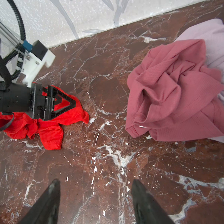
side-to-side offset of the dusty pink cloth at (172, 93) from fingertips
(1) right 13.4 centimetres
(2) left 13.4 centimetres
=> 1
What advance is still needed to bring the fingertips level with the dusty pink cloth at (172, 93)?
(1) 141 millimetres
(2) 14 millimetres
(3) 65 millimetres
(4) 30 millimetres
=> 1
